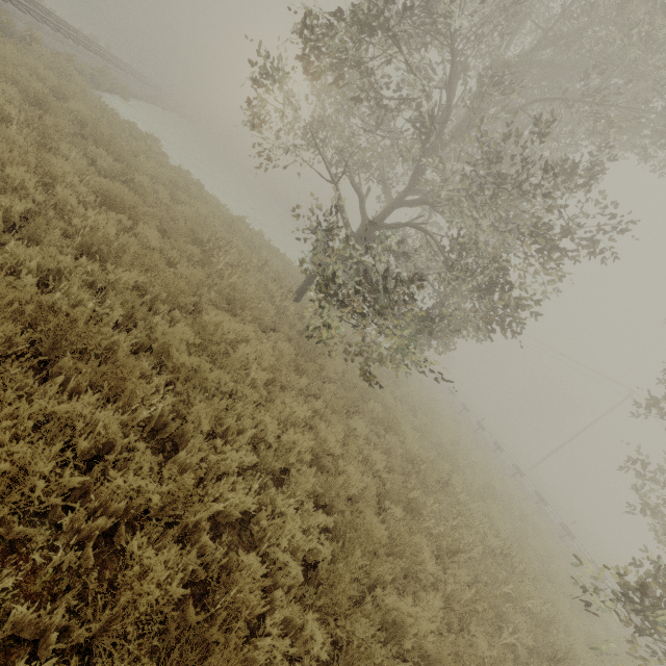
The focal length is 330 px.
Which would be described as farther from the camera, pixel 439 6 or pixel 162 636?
pixel 439 6

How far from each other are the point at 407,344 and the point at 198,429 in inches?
220

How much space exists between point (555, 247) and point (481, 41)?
5992 mm

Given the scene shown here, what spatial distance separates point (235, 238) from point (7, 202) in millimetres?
9141

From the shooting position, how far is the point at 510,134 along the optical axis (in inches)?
273

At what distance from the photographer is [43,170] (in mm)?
5578

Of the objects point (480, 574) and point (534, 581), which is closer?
point (480, 574)

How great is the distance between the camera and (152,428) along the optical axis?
3.96 m

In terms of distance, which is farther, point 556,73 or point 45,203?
point 556,73

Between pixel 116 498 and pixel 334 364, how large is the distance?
7248 millimetres

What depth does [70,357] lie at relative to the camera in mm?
3432

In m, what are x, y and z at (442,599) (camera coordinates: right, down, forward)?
(1.69, 4.12, 5.14)

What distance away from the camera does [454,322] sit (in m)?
12.8

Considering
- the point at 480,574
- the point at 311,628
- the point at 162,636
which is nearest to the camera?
the point at 162,636

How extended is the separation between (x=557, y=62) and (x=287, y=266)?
1211 centimetres

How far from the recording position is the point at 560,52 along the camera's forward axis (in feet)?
34.3

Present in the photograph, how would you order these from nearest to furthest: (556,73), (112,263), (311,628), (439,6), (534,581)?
(311,628) → (112,263) → (534,581) → (439,6) → (556,73)

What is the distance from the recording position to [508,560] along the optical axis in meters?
8.16

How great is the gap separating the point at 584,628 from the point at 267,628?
1085 centimetres

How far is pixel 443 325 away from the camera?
44.1 feet

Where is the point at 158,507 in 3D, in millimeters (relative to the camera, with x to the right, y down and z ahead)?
(-1607, 1607, 3070)

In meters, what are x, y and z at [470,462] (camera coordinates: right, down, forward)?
(6.05, 5.68, 14.61)
